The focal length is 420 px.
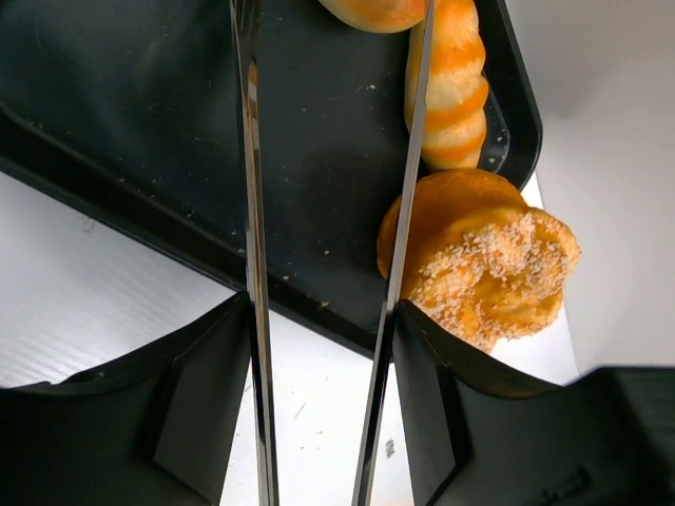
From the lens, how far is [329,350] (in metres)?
0.320

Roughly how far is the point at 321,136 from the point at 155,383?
7.51 inches

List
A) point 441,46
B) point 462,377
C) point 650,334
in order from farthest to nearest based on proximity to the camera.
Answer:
point 650,334 → point 441,46 → point 462,377

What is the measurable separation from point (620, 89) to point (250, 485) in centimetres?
39.1

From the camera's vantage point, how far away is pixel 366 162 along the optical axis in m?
0.268

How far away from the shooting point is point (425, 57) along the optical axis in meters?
0.236

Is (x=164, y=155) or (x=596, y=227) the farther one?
(x=596, y=227)

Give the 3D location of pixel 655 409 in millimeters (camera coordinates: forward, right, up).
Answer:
(32, 25, -12)

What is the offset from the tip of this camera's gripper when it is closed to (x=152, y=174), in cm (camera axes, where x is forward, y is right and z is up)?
(4.2, -8.0, 5.5)

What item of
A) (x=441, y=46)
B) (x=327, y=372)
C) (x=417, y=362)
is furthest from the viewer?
(x=327, y=372)

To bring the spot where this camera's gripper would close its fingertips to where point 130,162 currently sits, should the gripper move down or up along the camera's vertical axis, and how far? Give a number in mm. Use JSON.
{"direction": "up", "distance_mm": 59}

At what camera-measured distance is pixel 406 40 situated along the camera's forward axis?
9.81 inches

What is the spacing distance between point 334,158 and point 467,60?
0.096 meters

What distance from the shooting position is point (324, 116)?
236 millimetres

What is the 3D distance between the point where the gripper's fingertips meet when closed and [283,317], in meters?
0.134

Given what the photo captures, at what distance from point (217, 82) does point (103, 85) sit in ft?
0.160

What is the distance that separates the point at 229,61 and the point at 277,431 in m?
0.260

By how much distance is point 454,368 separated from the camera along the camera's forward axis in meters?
0.082

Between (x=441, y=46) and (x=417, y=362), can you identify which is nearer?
(x=417, y=362)

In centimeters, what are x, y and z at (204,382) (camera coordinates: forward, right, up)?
(10.0, -3.2, -3.0)

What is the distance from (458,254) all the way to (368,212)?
0.263ft

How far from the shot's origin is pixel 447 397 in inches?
2.84

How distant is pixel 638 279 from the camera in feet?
1.406

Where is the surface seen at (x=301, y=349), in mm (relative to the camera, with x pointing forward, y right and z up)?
(300, -26, -67)

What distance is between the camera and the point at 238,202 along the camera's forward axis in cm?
22.4

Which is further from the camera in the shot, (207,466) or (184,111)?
(184,111)

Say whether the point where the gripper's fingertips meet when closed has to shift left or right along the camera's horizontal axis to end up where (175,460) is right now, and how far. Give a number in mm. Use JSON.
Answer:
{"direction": "left", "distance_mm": 27}
